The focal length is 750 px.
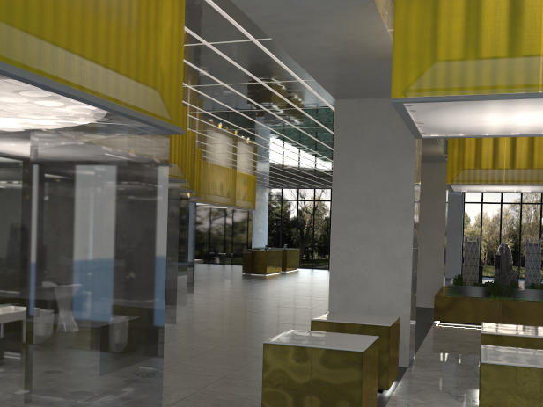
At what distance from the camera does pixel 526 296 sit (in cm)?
2302

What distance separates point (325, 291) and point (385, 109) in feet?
64.8

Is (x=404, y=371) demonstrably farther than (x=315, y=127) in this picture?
No

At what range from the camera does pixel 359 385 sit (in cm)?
953

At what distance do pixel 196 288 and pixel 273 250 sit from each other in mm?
14424

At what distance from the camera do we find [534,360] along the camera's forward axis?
946cm

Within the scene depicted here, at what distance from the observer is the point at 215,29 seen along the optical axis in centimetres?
1250

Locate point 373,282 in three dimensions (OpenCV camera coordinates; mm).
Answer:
(2013, 1611, 15585)

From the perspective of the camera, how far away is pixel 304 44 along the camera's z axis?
1133cm

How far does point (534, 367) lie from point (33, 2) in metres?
6.75

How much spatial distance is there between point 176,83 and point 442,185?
20.5 meters

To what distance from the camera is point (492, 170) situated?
74.6 ft

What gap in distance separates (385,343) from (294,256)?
4001cm

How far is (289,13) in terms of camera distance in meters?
9.76

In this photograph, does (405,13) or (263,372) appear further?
(263,372)

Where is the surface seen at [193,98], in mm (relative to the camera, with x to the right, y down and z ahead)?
(-1982, -2636, 19013)

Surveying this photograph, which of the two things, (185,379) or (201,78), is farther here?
(201,78)

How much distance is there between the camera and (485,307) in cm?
2294

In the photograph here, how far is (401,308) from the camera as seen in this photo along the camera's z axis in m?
15.4

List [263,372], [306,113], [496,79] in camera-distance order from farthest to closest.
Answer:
[306,113], [263,372], [496,79]

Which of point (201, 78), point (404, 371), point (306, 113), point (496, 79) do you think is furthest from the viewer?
point (306, 113)

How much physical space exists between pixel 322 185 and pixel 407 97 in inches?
1693

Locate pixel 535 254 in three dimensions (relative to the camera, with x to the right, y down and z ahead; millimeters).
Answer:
(8175, 1647, 25121)
